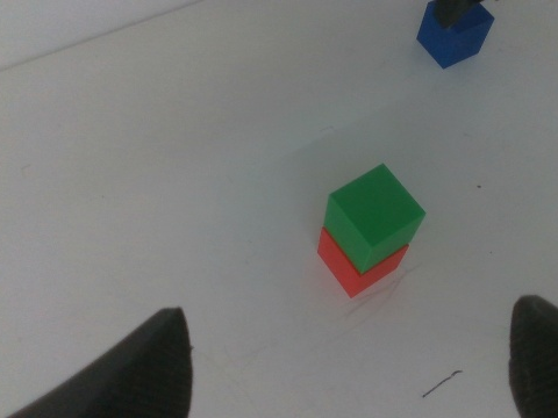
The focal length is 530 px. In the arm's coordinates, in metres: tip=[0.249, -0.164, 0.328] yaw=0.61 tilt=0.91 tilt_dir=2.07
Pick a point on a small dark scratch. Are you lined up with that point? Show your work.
Small dark scratch: at (440, 383)
Spot straight below the gripper: below the image
Error right in the image: about 0.110 m
Error up in the image: about 0.056 m
Image right, in the arm's axes = (cos(yaw), sin(yaw)) = (cos(0.61), sin(0.61)) = (0.820, 0.573)
Image up, in the arm's axes = (-sin(yaw), cos(yaw)) = (-0.573, 0.820)
Move = error right * image right + error up * image up = 0.110 * (0.820, 0.573) + 0.056 * (-0.573, 0.820) = (0.058, 0.109) m
Target = tip + move = (0.249, -0.164) + (0.058, 0.109) = (0.307, -0.055) m
Distance to move = sqrt(0.058^2 + 0.109^2) = 0.123 m
Lined up (within 0.02 m)? 0.123 >= 0.02, so no
